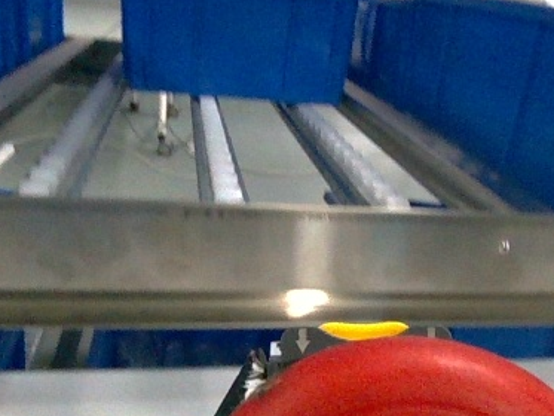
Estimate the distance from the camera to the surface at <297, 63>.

87 centimeters

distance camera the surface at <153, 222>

40 centimeters

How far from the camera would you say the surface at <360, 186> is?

58 centimeters

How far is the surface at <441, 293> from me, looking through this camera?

46 centimeters

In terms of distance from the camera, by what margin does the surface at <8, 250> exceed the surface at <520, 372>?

31 centimeters

